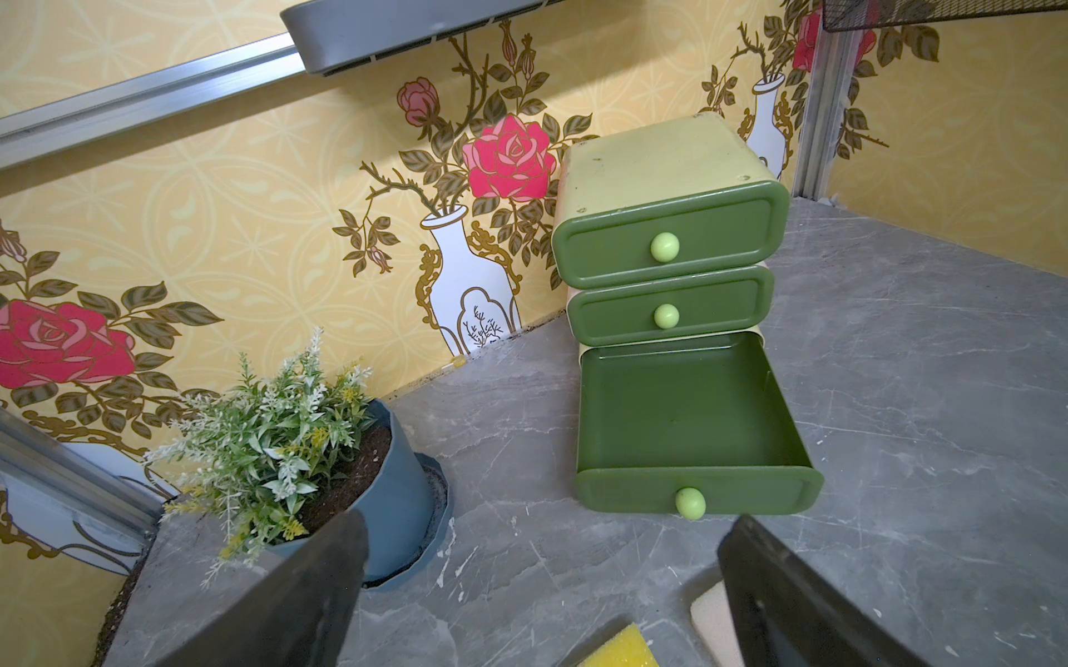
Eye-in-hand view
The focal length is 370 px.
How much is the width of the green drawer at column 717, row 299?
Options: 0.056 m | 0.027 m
0.056 m
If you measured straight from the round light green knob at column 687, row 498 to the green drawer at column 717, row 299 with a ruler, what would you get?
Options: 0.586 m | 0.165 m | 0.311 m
0.165 m
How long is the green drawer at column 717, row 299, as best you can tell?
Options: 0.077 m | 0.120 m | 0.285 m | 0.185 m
0.185 m
